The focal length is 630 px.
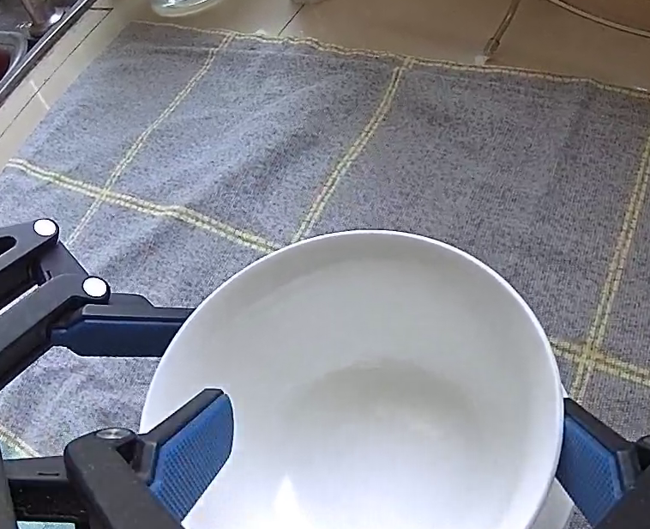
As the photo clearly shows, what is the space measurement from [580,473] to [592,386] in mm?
150

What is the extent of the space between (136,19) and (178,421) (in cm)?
47.5

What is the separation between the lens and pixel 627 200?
0.940 ft

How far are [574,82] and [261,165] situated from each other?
184 mm

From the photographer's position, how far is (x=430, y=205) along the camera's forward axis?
317mm

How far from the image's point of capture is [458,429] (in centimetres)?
15.0

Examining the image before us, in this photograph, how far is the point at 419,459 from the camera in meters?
0.152

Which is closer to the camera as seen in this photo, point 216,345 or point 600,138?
point 216,345

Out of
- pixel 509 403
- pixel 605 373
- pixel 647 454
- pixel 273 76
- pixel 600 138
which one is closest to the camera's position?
pixel 647 454

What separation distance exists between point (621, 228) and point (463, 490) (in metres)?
0.188

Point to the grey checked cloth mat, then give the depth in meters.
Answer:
(496, 167), 0.316 meters

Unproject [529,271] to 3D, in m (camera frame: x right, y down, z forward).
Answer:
(0.093, 0.003, 0.281)

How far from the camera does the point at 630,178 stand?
0.960 feet

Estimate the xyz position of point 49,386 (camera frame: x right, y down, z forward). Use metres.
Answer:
(-0.151, 0.066, 0.321)

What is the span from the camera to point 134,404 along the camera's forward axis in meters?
0.302

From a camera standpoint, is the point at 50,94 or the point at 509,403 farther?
the point at 50,94

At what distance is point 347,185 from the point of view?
1.108 feet

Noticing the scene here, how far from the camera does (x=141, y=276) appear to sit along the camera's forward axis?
1.119ft
